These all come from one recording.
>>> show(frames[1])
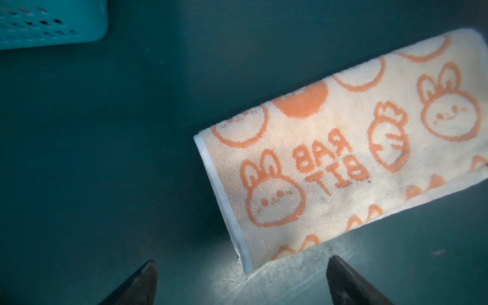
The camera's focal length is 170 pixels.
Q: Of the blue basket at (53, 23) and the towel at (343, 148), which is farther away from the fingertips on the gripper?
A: blue basket
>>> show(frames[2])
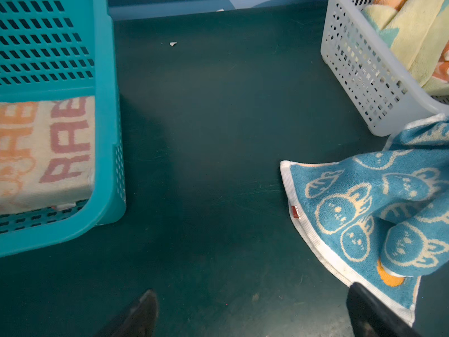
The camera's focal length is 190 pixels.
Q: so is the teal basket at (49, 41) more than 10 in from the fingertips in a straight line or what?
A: Yes
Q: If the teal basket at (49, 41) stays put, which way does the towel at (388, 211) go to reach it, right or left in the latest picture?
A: left
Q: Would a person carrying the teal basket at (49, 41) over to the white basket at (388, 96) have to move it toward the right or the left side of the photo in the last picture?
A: right
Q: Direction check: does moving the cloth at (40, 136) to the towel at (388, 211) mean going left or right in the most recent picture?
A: right
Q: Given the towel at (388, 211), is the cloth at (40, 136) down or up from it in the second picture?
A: up
